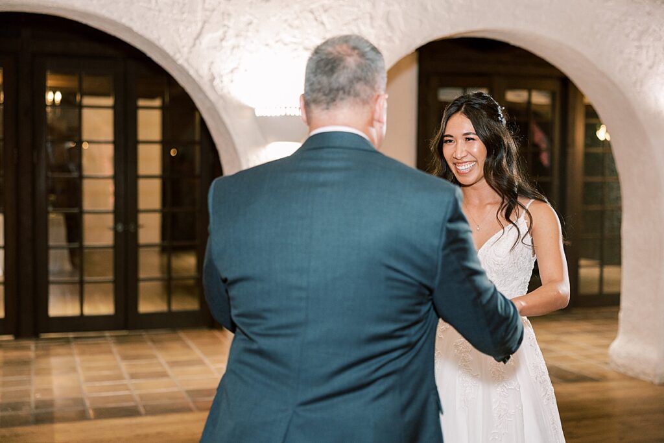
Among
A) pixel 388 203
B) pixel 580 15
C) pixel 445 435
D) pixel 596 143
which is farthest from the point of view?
pixel 596 143

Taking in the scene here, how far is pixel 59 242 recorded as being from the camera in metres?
7.02

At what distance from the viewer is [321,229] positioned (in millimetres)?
1439

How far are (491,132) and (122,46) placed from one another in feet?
16.9

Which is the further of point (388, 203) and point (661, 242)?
point (661, 242)

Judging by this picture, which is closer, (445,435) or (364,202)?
(364,202)

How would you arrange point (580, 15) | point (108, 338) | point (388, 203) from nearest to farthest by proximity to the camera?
point (388, 203)
point (580, 15)
point (108, 338)

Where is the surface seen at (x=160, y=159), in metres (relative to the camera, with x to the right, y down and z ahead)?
(-1.64, -0.59, 7.25)

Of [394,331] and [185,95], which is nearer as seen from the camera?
[394,331]

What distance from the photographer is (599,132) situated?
8.33m

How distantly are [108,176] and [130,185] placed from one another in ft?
0.69

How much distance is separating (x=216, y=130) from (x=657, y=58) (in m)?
3.19

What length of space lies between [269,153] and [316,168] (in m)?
3.30

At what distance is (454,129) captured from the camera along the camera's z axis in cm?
278

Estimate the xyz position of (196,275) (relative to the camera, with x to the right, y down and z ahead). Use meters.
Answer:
(-1.33, 0.53, 7.45)

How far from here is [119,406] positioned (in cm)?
496

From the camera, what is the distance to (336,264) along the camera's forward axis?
1.43 meters

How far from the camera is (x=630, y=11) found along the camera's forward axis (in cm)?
533

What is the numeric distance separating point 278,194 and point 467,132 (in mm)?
1421

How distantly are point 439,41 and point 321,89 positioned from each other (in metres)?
6.22

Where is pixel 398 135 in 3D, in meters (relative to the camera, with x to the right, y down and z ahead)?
(0.64, -0.83, 7.28)

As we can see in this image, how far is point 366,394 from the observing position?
147 cm

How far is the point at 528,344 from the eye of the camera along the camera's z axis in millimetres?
2729
